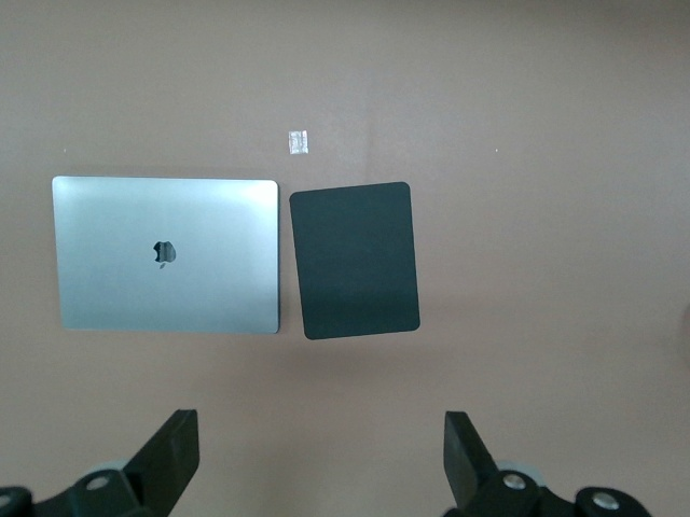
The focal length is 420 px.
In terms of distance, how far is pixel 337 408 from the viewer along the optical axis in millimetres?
609

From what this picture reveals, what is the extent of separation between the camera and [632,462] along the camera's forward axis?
621mm

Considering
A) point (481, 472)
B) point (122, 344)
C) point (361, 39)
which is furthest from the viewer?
point (122, 344)

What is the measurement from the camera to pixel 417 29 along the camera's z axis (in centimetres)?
53.6

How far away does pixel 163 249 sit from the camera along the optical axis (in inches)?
22.32

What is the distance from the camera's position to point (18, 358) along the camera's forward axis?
599mm

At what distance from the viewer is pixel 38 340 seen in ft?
1.95

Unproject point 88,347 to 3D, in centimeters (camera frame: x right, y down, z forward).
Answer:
(-37.4, 12.1, 59.7)

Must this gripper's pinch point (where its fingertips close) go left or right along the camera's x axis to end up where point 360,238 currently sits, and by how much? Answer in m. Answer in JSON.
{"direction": "right", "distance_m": 0.027}

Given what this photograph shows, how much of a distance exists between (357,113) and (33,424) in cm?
65.1

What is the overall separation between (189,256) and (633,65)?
2.104 feet

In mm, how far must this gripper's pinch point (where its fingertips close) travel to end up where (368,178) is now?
438

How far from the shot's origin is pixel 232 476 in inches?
24.61

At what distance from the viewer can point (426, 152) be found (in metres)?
0.56

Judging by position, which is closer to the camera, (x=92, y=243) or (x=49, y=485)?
(x=92, y=243)

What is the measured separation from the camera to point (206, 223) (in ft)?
1.84

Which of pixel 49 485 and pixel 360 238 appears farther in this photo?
pixel 49 485

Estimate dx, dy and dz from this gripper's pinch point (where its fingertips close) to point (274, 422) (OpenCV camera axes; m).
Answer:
(-0.098, 0.173, 0.448)

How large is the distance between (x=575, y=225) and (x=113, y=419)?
0.72 metres

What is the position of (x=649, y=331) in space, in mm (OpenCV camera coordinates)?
(431, 97, 593)

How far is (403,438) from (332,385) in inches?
5.30

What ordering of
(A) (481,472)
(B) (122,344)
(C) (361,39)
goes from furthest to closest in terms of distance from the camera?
(B) (122,344), (C) (361,39), (A) (481,472)

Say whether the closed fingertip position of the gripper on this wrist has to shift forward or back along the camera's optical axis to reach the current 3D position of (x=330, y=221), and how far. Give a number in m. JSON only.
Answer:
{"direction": "forward", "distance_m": 0.406}

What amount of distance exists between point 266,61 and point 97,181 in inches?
10.91

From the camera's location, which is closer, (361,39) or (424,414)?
(361,39)

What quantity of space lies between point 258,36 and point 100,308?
42.9 cm

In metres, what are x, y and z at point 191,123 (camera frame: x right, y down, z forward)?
(-0.209, -0.186, 0.553)
